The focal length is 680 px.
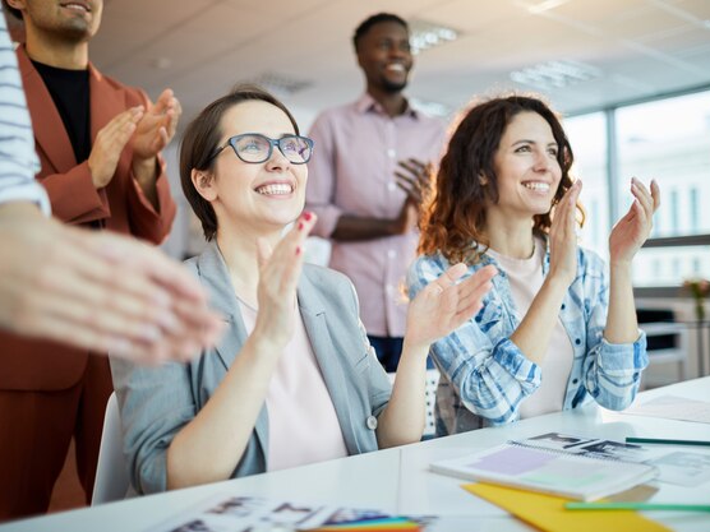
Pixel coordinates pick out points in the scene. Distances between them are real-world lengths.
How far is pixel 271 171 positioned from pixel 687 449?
0.96 meters

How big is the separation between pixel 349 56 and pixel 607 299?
4816 millimetres

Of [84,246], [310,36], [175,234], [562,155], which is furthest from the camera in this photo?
[175,234]

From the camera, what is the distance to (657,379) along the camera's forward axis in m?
6.77

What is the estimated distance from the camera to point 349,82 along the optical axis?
7051 millimetres

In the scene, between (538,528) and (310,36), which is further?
(310,36)

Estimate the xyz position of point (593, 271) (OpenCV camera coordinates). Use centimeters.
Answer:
(68, 1, 194)

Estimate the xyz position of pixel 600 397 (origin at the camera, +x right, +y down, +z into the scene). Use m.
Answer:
(0.60, 0.32, 1.67)

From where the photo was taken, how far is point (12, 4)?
1.91 metres

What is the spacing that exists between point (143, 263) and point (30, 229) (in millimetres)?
92

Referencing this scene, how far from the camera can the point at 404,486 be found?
994 mm

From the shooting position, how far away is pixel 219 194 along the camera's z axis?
4.89 ft

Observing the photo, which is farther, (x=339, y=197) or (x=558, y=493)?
(x=339, y=197)

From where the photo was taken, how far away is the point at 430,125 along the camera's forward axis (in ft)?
9.69

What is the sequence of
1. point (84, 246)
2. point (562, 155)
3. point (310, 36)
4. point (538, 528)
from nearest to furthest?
1. point (84, 246)
2. point (538, 528)
3. point (562, 155)
4. point (310, 36)

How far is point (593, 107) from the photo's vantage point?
8074mm

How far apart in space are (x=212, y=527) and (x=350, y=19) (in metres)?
5.05

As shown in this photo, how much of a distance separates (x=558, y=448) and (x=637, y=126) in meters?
7.53

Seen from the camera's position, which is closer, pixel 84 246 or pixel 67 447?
pixel 84 246

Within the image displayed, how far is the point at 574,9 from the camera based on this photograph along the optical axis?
5.19 meters

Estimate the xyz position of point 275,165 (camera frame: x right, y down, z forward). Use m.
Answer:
(-0.17, -0.22, 1.45)

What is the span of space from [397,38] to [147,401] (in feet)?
7.37

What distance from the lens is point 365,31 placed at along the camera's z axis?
303cm
